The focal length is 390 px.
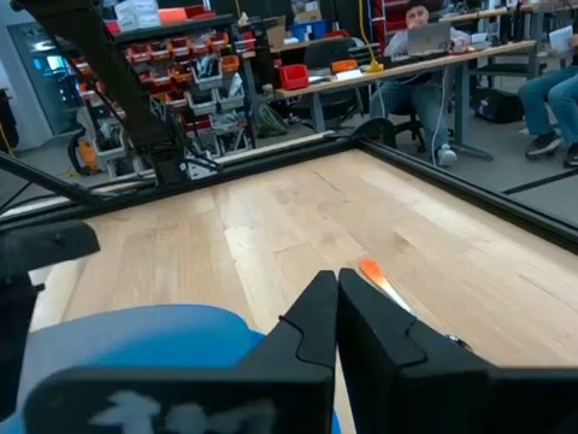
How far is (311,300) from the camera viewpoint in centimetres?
8.3

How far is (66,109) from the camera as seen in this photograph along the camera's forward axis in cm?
483.7

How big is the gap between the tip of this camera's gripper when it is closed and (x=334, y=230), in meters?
0.38

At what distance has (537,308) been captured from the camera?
31.0 cm

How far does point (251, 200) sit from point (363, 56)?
7.712ft

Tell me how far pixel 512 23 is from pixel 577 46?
68.8 centimetres

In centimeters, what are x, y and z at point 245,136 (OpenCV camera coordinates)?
(-25.6, -46.9, 228.1)

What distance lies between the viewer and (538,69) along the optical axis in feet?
9.82

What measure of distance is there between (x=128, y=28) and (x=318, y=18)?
202.6 centimetres

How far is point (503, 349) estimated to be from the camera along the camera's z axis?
0.918ft

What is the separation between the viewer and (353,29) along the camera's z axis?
343.7 cm

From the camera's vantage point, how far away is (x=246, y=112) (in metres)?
2.31

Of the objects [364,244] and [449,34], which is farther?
[449,34]

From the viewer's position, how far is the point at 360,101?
11.446 feet

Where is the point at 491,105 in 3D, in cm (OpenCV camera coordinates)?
(182.1, -100.0, 343.2)

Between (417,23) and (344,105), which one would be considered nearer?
(417,23)

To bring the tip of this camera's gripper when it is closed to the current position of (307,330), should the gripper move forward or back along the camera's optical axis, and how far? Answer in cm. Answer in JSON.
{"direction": "back", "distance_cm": 4.0}

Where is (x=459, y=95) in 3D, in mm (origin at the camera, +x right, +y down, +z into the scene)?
(1280, -909, 2880)

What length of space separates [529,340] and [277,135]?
3.44m

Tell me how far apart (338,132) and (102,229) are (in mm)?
482

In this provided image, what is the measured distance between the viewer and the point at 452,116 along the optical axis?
9.886ft

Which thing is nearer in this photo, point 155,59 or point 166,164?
point 166,164

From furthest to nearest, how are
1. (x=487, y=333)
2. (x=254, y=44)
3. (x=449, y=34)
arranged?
(x=449, y=34) > (x=254, y=44) > (x=487, y=333)

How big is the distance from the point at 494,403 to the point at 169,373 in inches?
1.17

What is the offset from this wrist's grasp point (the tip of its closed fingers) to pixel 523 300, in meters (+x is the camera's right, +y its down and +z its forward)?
(0.184, 0.051, 0.210)

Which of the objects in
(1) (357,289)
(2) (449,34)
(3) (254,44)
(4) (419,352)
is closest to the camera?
(4) (419,352)

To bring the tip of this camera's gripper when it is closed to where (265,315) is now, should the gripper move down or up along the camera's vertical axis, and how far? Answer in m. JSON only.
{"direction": "down", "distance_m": 0.073}
